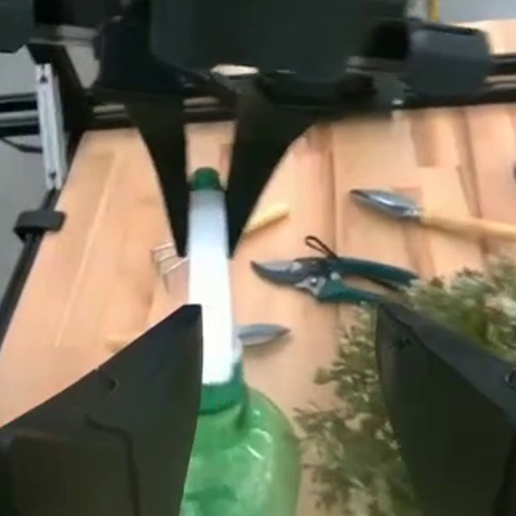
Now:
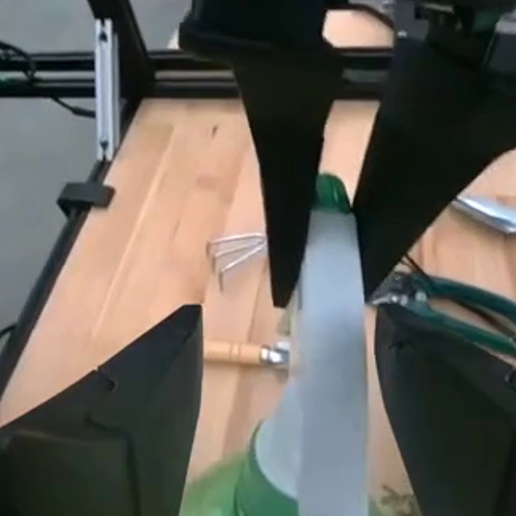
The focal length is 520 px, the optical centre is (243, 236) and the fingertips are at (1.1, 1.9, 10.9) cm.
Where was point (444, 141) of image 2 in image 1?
[270, 140]
